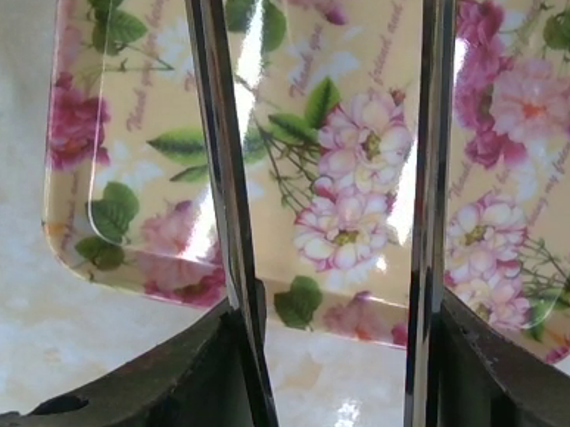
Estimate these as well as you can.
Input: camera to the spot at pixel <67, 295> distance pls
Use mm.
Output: 246 millimetres.
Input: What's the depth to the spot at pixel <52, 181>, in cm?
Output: The spot at pixel <52, 181> sits about 20.8 centimetres away.
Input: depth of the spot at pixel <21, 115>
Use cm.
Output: About 21.6 centimetres.
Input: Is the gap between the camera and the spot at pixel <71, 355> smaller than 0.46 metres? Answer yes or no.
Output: Yes
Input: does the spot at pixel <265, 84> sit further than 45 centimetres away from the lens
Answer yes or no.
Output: No
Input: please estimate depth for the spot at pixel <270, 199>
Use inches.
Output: Roughly 8.6 inches.
